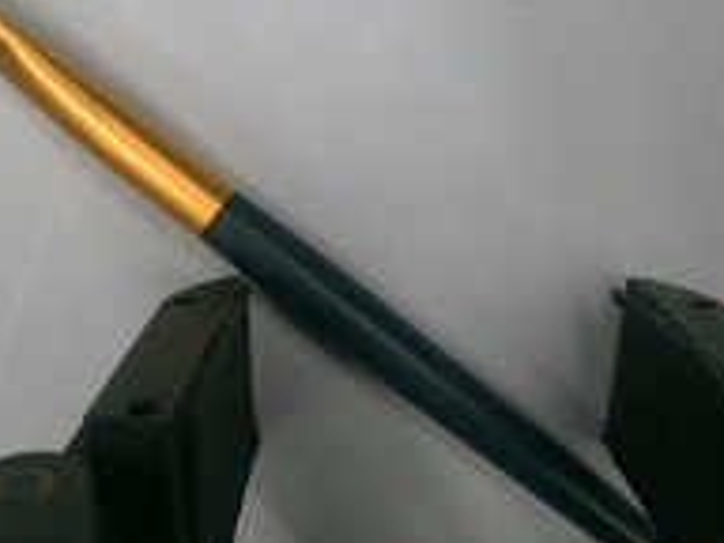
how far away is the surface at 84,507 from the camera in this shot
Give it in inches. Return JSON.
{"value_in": 2.4}
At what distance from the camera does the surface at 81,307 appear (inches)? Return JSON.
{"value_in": 4.1}
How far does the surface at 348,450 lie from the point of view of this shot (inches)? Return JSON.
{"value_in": 4.2}
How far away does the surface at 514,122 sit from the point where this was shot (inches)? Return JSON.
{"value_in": 4.0}
